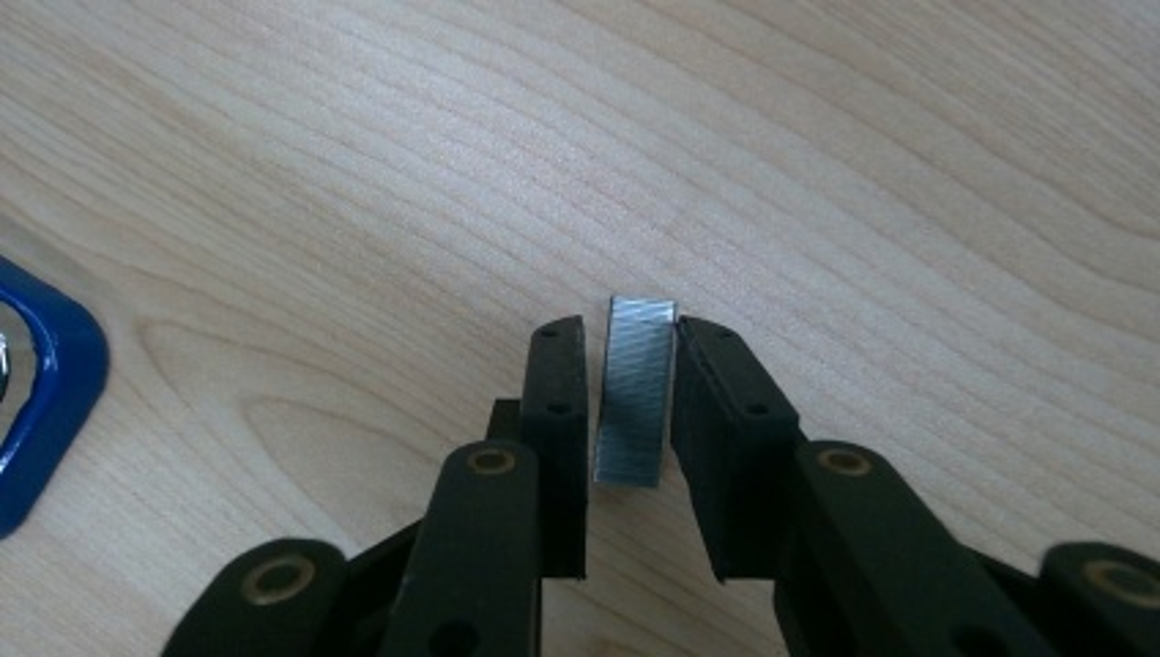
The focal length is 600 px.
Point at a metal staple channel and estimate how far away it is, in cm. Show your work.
Position in the image: (638, 357)
Edges: (602, 388), (667, 395)
Apparent span = √((667 - 602)² + (395 - 388)²) = 65 px
Physical span ≈ 1.1 cm
Depth = focal length · physical span / apparent span = 600 · 1.1 / 65 = 10.2 cm
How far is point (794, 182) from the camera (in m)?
0.118
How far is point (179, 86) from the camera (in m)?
0.126
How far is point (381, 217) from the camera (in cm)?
12.3
